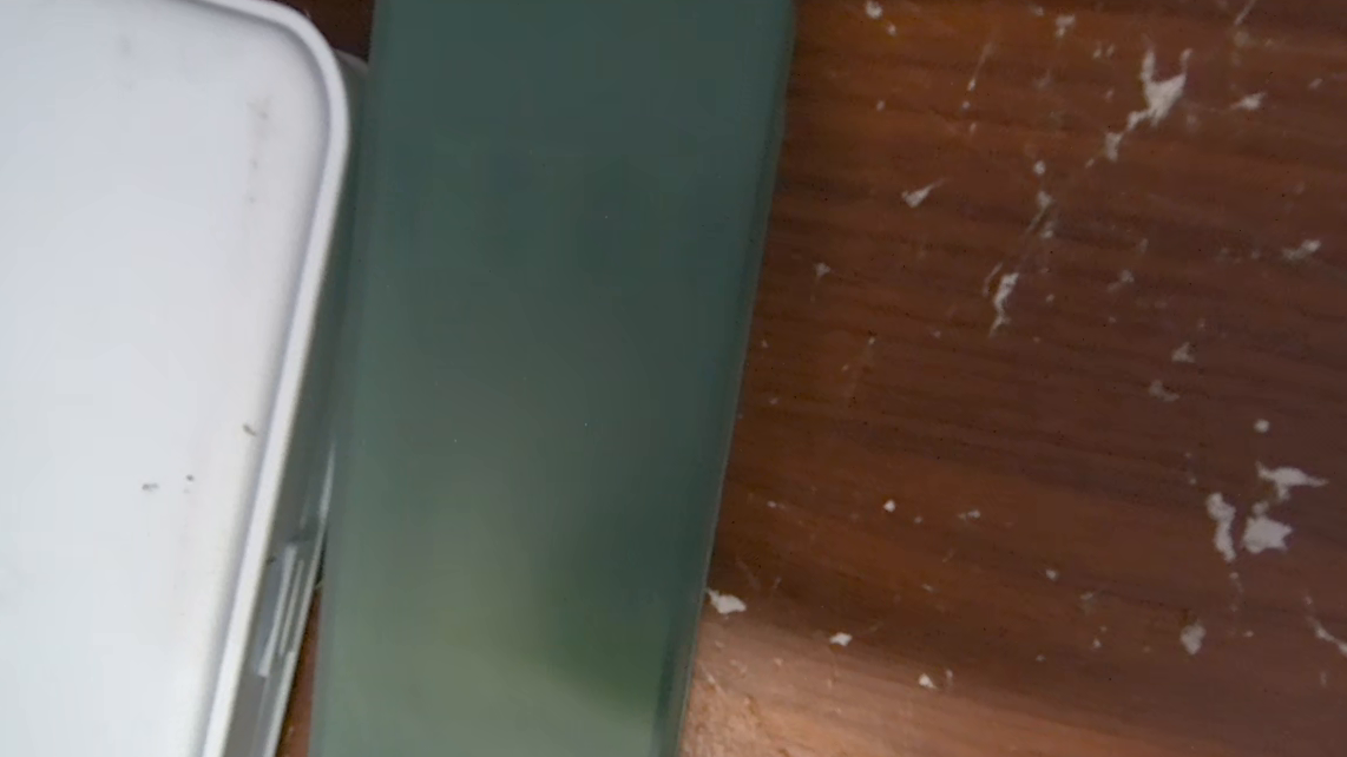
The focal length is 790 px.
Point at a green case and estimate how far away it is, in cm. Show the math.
Pixel: (519, 487)
Edges: (332, 490), (713, 536)
Span in the image = √((713 − 332)² + (536 − 490)²) = 384 px
Actual span ≈ 7.0 cm
Distance from the camera = focal length × actual span / span in the image = 790 × 7.0 / 384 = 14.4 cm
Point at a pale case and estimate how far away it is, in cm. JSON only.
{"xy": [89, 463], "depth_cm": 15.3}
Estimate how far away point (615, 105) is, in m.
0.13
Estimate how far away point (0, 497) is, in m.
0.16
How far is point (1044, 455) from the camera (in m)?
0.14
